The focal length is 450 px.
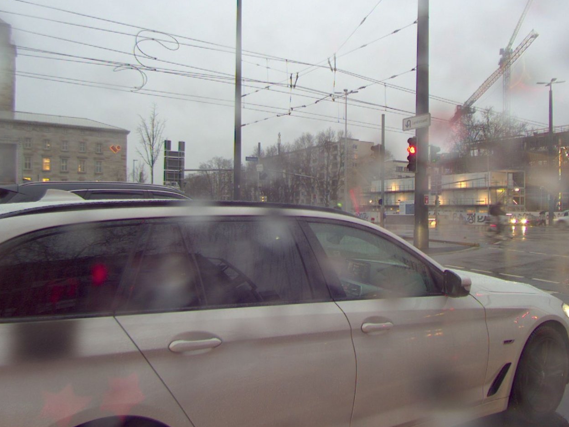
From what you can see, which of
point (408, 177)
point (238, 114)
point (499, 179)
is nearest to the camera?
point (408, 177)

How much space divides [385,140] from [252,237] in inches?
523

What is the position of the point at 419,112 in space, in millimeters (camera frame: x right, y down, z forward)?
(4375, -3135, 14477)

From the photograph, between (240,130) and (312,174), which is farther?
(312,174)

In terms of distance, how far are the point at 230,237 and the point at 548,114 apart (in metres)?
53.4

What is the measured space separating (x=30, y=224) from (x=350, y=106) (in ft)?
45.8

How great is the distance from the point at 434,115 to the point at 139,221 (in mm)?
13711

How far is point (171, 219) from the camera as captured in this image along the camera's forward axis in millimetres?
2112

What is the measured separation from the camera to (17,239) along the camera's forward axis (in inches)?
69.0

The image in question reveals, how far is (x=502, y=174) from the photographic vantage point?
76.8m

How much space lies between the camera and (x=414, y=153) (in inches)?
583

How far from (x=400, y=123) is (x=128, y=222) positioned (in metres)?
14.1

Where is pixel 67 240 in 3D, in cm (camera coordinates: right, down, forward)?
(-94, 11, 194)

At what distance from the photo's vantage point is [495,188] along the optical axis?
248ft

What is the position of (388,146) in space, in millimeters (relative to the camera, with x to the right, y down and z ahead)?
(3479, -2146, 14938)

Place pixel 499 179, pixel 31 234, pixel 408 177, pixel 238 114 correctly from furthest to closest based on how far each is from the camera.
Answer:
1. pixel 499 179
2. pixel 238 114
3. pixel 408 177
4. pixel 31 234

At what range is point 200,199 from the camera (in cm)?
238

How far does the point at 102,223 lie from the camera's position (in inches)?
75.9

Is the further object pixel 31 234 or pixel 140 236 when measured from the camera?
pixel 140 236

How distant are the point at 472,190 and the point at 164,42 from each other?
8227cm

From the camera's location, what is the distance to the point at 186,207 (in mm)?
2137

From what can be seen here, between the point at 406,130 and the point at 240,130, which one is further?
the point at 240,130

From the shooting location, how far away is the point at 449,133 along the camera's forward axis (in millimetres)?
14398
